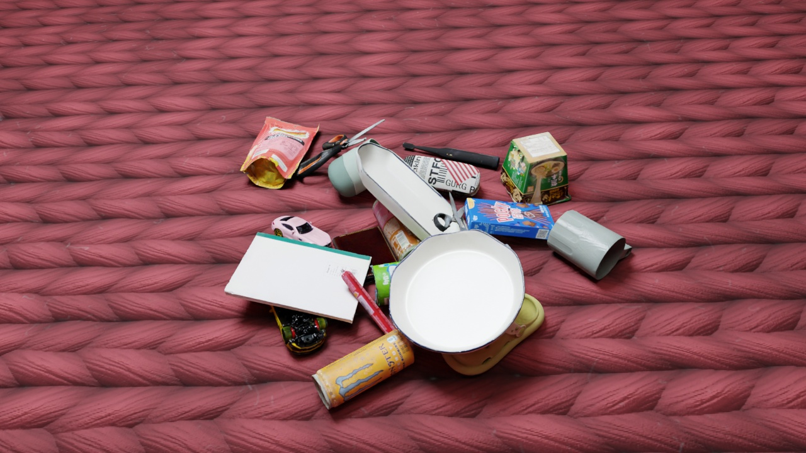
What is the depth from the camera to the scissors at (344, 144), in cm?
118.2
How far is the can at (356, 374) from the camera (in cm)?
85.3
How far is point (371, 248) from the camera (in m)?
1.03
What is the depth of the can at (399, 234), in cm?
105.1
